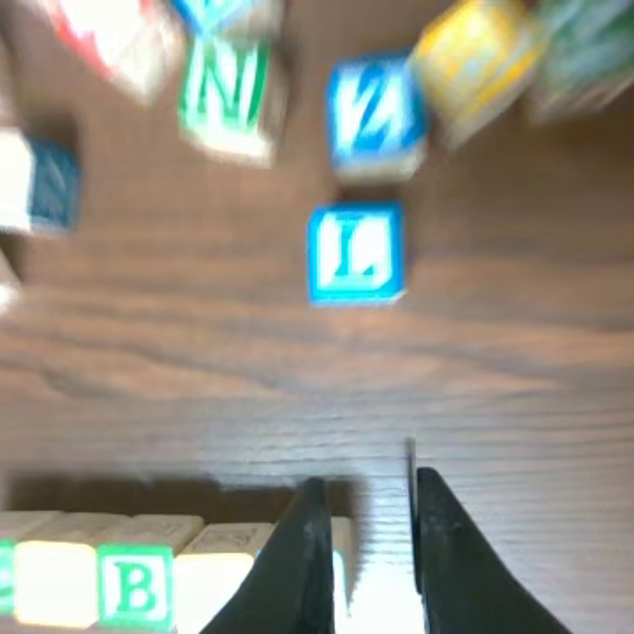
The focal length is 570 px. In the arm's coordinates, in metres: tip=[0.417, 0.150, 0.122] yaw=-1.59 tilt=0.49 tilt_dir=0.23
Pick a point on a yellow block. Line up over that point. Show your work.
Yellow block: pixel (55, 555)
Where the gripper would land: (398, 421)
Offset right in the picture: about -0.124 m
Offset up in the picture: about -0.048 m
Picture right, in the arm's axes = (cos(yaw), sin(yaw)) = (cos(-1.59), sin(-1.59)) = (-0.019, -1.000)
Picture up, in the arm's axes = (-sin(yaw), cos(yaw)) = (1.000, -0.019)
Move = offset right * picture right + offset up * picture up = -0.124 * (-0.019, -1.000) + (-0.048) * (1.000, -0.019) = (-0.046, 0.125) m
Target = tip + move = (0.417, 0.150) + (-0.046, 0.125) = (0.371, 0.275) m
Length of the move = sqrt((-0.046)^2 + 0.125^2) = 0.133 m
Lined up before moving (within 0.02 m)? 0.133 >= 0.02, so no
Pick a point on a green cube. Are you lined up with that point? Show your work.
Green cube: pixel (231, 97)
Where the gripper would land: (398, 421)
Offset right in the picture: about -0.056 m
Offset up in the picture: about 0.114 m
Picture right, in the arm's axes = (cos(yaw), sin(yaw)) = (cos(-1.59), sin(-1.59)) = (-0.019, -1.000)
Picture up, in the arm's axes = (-sin(yaw), cos(yaw)) = (1.000, -0.019)
Move = offset right * picture right + offset up * picture up = -0.056 * (-0.019, -1.000) + 0.114 * (1.000, -0.019) = (0.115, 0.054) m
Target = tip + move = (0.417, 0.150) + (0.115, 0.054) = (0.532, 0.204) m
Length of the move = sqrt(0.115^2 + 0.054^2) = 0.127 m
Lined up (within 0.02 m)? 0.127 >= 0.02, so no
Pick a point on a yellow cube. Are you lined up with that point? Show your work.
Yellow cube: pixel (478, 51)
Where the gripper would land: (398, 421)
Offset right in the picture: about 0.028 m
Offset up in the picture: about 0.126 m
Picture right, in the arm's axes = (cos(yaw), sin(yaw)) = (cos(-1.59), sin(-1.59)) = (-0.019, -1.000)
Picture up, in the arm's axes = (-sin(yaw), cos(yaw)) = (1.000, -0.019)
Move = offset right * picture right + offset up * picture up = 0.028 * (-0.019, -1.000) + 0.126 * (1.000, -0.019) = (0.125, -0.030) m
Target = tip + move = (0.417, 0.150) + (0.125, -0.030) = (0.542, 0.120) m
Length of the move = sqrt(0.125^2 + (-0.030)^2) = 0.129 m
Lined up (within 0.02 m)? 0.129 >= 0.02, so no
